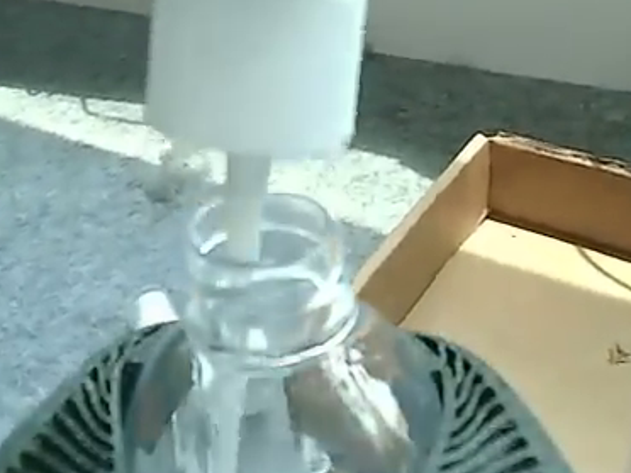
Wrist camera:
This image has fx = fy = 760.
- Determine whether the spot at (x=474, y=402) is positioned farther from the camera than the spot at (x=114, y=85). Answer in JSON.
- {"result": false}
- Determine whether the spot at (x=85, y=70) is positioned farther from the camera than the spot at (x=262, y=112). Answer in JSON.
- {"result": true}
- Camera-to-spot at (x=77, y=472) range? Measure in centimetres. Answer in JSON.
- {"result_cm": 9.1}
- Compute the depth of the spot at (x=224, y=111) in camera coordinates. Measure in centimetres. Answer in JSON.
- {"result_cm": 8.5}
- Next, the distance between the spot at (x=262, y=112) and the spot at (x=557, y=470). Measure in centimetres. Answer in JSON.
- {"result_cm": 5.3}
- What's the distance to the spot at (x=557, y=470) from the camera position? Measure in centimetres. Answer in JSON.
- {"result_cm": 8.9}
